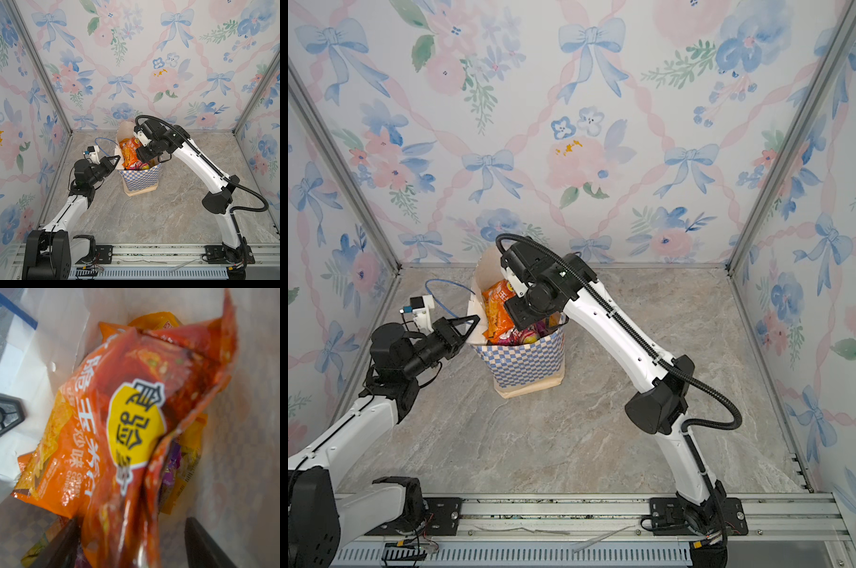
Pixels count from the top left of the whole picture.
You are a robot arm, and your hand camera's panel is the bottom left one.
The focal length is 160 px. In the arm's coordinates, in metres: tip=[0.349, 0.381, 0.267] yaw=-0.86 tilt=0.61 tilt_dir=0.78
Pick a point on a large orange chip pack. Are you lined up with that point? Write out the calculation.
Large orange chip pack: pixel (109, 440)
Where the gripper would land if lowered straight down: (126, 528)
Error right in the picture ≈ -0.005 m
Error up in the picture ≈ 0.044 m
Picture right, in the arm's axes = (cos(yaw), sin(yaw)) = (cos(-0.86), sin(-0.86)) = (0.652, -0.758)
Picture up, in the arm's axes = (-sin(yaw), cos(yaw)) = (0.758, 0.652)
Move = error right × picture right + error up × picture up = -0.005 × (0.652, -0.758) + 0.044 × (0.758, 0.652) = (0.030, 0.032) m
Target = tip + move = (0.349, 0.381) + (0.030, 0.032) = (0.379, 0.413) m
Length of the move = √(0.030² + 0.032²) = 0.044 m
Lined up (within 0.02 m)? 0.044 ≥ 0.02, so no
